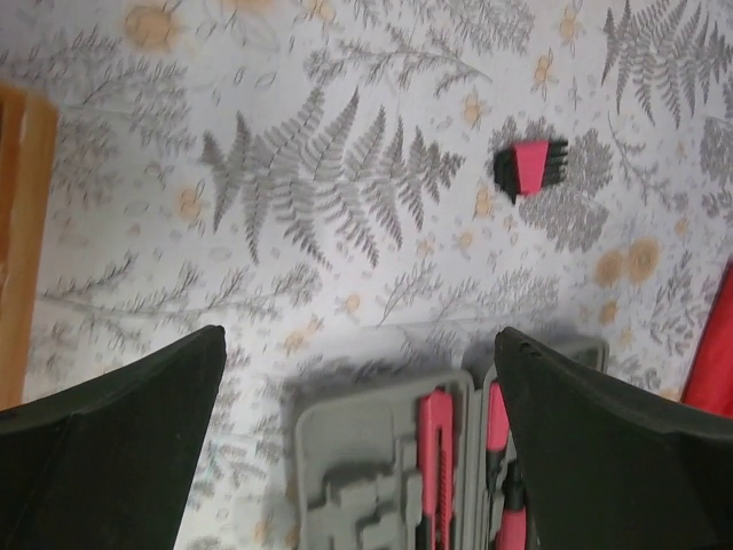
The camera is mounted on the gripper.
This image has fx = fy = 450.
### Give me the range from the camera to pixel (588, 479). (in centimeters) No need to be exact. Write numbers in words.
nine centimetres

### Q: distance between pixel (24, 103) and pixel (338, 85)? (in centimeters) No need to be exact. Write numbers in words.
fourteen centimetres

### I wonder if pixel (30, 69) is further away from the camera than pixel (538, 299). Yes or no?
no

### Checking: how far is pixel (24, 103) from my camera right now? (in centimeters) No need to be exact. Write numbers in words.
fifteen centimetres

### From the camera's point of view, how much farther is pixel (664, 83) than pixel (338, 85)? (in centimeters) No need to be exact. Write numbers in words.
ten centimetres

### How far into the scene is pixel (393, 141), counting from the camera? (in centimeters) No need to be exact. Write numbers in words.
twenty-six centimetres

